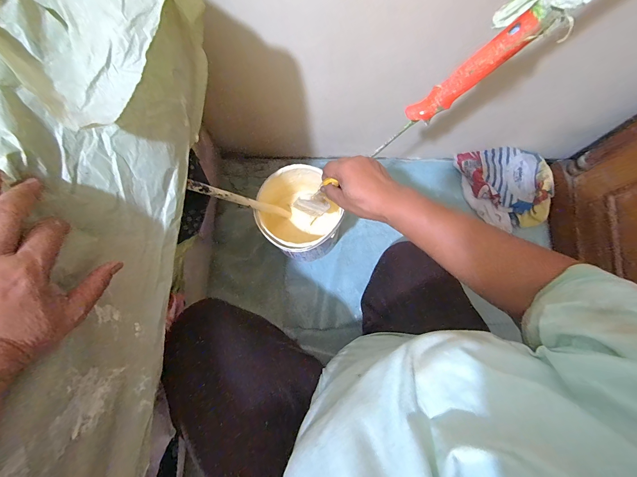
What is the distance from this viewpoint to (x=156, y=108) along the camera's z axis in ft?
0.994

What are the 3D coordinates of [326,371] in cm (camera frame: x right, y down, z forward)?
(1.1, 19.9, 42.4)

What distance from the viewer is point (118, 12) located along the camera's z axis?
0.236 meters

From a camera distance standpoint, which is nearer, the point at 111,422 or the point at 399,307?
the point at 111,422

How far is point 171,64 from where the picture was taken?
0.311m

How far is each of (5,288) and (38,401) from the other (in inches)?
4.21

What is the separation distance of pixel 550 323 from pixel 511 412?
0.090 m

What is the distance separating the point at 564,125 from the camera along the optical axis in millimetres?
676

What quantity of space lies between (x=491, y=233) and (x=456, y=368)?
0.165 m

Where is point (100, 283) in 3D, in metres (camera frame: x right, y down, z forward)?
(-0.204, 0.043, 0.266)

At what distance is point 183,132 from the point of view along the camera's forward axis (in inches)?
13.30

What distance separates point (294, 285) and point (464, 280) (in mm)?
449

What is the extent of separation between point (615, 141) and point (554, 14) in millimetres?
485

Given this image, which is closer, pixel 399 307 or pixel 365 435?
pixel 365 435

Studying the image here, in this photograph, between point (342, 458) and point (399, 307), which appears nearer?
point (342, 458)

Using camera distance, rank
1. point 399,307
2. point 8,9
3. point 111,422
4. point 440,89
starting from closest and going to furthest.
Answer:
point 8,9 < point 111,422 < point 440,89 < point 399,307

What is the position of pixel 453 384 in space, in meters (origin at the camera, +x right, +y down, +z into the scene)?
(0.111, 0.121, 0.236)

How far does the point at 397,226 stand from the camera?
14.55 inches

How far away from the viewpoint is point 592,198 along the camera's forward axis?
0.621 m

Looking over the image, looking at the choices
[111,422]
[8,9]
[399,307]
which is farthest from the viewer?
[399,307]

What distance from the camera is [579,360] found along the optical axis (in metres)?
0.204

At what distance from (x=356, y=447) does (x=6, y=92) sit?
38.9 cm

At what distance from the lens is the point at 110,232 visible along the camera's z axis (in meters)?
0.307
